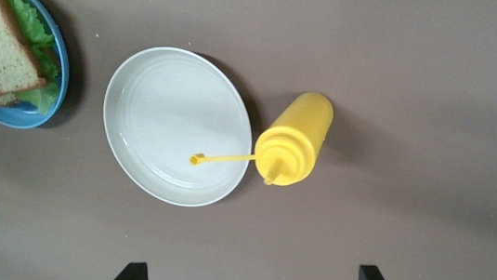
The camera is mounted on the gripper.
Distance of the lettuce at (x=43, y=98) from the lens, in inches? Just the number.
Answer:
18.3
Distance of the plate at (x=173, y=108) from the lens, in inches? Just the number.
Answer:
17.4
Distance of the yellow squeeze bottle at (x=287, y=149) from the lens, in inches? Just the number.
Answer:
10.7
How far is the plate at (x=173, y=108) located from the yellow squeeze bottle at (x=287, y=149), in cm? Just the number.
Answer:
22.4
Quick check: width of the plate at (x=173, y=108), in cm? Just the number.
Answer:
19.7
